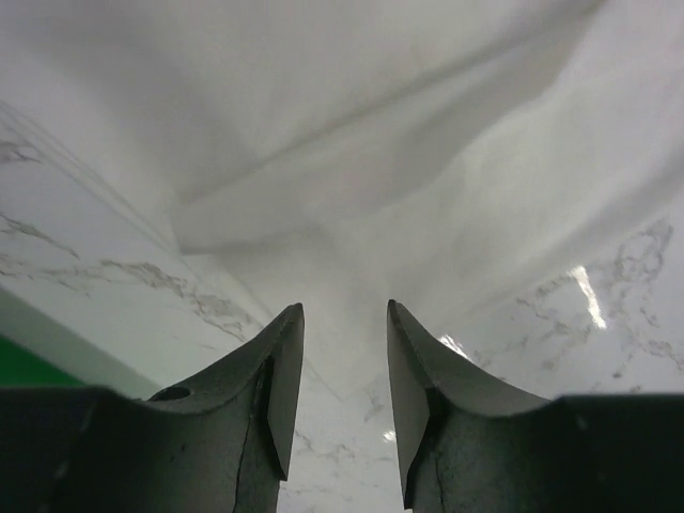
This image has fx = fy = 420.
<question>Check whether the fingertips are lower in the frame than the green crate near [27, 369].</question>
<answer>No.</answer>
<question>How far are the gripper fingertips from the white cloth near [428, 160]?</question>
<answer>It's 70 millimeters.</answer>
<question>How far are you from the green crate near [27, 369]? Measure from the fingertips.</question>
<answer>It measures 151 millimeters.</answer>
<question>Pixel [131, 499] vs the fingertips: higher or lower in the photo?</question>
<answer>In the photo, pixel [131, 499] appears lower than the fingertips.</answer>
